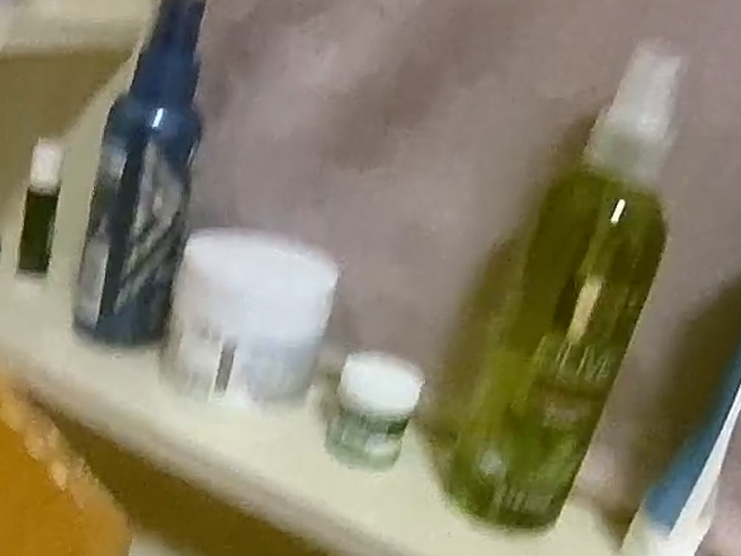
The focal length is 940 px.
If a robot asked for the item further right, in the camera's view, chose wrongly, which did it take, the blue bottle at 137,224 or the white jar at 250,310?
The blue bottle
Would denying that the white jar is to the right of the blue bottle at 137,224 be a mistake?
Yes
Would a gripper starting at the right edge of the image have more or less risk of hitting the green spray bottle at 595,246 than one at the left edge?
More
